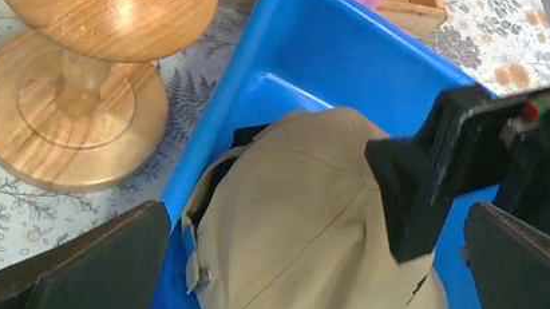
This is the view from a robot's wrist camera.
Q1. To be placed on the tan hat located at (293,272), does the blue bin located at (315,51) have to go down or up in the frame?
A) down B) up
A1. A

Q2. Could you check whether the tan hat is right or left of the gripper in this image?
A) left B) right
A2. A

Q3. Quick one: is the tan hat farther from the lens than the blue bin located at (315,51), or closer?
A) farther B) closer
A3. B

